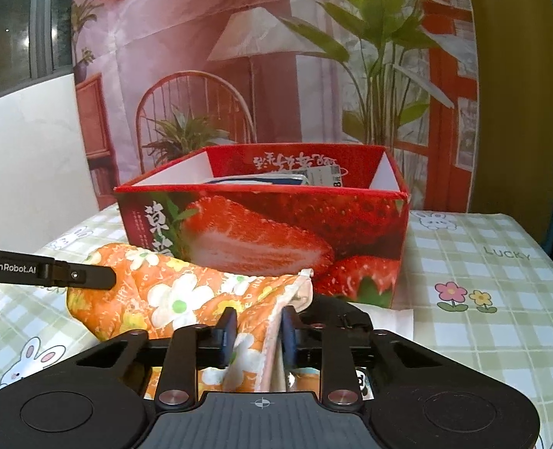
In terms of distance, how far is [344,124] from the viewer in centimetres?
58.6

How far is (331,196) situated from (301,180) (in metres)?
0.161

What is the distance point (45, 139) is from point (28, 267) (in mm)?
1190

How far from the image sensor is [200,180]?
467mm

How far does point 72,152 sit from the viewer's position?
988 millimetres

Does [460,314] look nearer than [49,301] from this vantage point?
Yes

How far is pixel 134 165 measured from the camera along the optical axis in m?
0.867

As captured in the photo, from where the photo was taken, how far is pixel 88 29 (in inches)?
27.49

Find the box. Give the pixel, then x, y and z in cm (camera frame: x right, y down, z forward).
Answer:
[273,231], at (-0.3, 0.6, 25.8)

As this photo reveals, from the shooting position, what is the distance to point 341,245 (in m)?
0.244

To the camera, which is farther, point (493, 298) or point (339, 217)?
point (493, 298)

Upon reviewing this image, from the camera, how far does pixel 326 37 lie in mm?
510

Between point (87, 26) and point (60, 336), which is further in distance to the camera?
point (87, 26)

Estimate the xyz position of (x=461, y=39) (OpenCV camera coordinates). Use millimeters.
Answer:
(375, -379, 397)

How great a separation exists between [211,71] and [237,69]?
0.073 meters

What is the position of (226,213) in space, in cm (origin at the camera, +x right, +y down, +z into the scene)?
(-4.6, -1.1, 26.3)

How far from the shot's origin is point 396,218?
0.220m

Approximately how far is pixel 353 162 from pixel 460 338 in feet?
0.967
